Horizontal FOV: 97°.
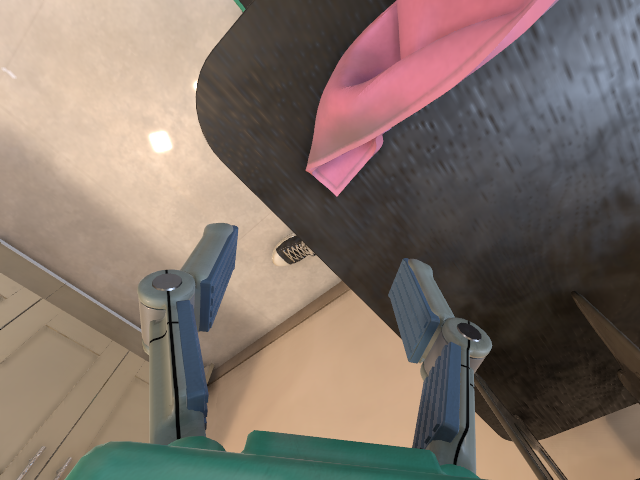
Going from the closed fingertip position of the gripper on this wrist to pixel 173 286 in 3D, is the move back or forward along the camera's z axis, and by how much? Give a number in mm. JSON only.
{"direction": "back", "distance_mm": 45}

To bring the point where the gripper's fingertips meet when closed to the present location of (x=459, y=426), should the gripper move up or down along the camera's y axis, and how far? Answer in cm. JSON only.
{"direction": "down", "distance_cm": 2.8}

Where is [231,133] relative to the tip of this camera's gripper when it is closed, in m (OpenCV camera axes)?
(-0.065, -0.094, 0.086)

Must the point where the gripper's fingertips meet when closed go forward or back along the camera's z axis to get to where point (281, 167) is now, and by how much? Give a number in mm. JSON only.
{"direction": "forward", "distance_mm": 97}

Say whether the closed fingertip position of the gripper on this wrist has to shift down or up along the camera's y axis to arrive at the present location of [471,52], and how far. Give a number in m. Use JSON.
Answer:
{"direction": "up", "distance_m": 0.095}

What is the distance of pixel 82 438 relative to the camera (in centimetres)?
84.9

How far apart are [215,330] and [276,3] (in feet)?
4.24

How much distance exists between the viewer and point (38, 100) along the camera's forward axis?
0.84 m

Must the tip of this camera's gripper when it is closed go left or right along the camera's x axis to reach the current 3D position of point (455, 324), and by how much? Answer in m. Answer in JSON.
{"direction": "right", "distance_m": 0.046}

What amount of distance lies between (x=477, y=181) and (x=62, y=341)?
129.5cm

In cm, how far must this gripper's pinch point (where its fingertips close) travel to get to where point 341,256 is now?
13.6

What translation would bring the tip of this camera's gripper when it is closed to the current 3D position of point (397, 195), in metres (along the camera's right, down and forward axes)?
(0.065, -0.051, 0.109)

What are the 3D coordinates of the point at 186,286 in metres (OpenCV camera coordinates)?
(-0.039, 0.014, 0.083)

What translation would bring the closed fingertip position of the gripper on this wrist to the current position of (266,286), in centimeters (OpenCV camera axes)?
(-21.7, 17.4, 103.1)

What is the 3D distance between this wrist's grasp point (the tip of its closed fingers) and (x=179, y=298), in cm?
6.1

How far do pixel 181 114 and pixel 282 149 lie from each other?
32.14 inches

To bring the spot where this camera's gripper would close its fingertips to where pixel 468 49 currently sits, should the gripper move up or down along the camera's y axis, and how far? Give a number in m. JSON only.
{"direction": "up", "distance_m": 0.097}

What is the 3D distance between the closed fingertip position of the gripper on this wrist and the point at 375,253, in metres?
0.14

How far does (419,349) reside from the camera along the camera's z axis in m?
0.10

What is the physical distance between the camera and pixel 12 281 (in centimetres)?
94.7
